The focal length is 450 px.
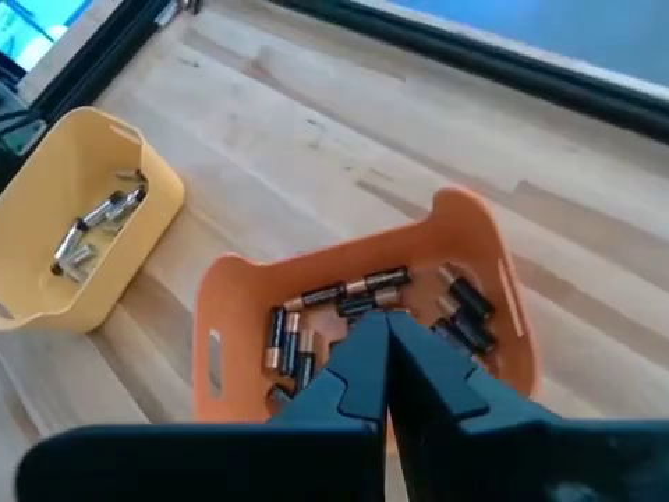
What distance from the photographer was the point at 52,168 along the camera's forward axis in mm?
466

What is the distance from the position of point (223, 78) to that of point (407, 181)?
26.9 centimetres

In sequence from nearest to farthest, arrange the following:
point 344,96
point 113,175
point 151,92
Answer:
point 344,96 < point 113,175 < point 151,92

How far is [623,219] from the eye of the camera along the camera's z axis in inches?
11.90

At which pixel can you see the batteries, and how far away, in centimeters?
[353,287], 35.0 centimeters

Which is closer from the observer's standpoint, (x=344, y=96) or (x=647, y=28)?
(x=344, y=96)

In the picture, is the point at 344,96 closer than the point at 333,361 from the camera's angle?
No

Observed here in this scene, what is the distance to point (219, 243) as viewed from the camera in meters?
0.428

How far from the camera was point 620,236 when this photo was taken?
0.982 ft

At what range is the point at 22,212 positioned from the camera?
1.510 feet

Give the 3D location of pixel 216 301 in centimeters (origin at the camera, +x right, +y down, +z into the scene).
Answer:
(-8.5, 3.7, 33.1)

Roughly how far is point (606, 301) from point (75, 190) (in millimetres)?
506

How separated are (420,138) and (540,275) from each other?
6.06 inches

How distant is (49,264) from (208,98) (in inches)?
9.76

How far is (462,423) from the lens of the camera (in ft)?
0.188

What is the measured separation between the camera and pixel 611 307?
0.939 feet

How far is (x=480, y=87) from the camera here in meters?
0.385

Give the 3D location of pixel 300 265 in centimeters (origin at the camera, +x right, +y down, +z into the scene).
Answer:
(-2.5, 1.1, 33.9)
